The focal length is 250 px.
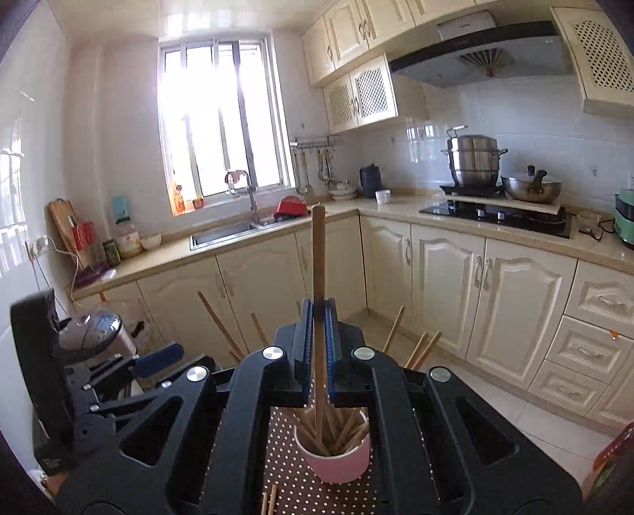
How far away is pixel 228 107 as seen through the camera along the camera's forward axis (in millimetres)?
1381

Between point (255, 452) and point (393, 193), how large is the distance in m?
1.797

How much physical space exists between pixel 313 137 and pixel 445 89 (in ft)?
3.198

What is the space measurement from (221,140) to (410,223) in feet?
4.187

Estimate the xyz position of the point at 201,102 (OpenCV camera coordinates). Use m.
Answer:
(-0.774, -1.017, 1.265)

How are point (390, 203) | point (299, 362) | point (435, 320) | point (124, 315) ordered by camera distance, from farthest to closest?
point (390, 203)
point (435, 320)
point (124, 315)
point (299, 362)

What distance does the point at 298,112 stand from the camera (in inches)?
60.26

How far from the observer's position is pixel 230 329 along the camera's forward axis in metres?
1.129

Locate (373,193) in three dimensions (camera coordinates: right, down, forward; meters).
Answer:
(0.377, -0.424, 1.578)

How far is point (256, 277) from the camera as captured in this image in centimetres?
113.9

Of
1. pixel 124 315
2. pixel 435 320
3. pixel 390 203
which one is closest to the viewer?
pixel 124 315

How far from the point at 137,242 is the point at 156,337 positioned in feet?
1.791

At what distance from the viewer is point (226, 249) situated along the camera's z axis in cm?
102.3

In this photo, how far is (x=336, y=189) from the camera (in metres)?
1.732

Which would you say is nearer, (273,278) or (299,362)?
(299,362)

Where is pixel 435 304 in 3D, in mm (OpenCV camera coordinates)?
(538, 218, 1014)

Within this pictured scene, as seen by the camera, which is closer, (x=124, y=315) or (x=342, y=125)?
(x=124, y=315)

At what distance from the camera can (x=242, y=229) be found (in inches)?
47.55

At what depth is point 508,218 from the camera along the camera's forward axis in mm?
720

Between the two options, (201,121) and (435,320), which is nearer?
(435,320)

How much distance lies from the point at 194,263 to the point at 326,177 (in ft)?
3.837

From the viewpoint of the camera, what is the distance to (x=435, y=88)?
3.519 ft

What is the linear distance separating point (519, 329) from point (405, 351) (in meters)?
0.695
